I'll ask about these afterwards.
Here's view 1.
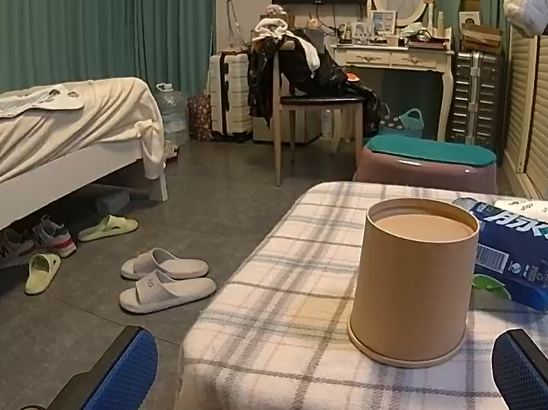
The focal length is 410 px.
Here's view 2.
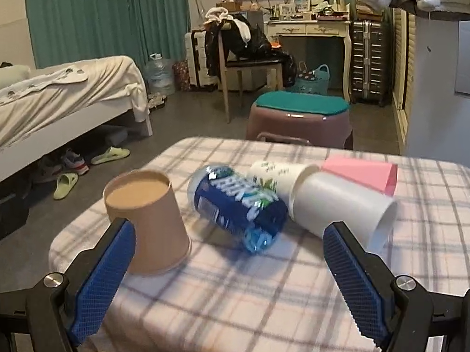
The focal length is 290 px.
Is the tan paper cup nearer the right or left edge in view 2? left
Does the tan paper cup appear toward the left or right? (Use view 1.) right
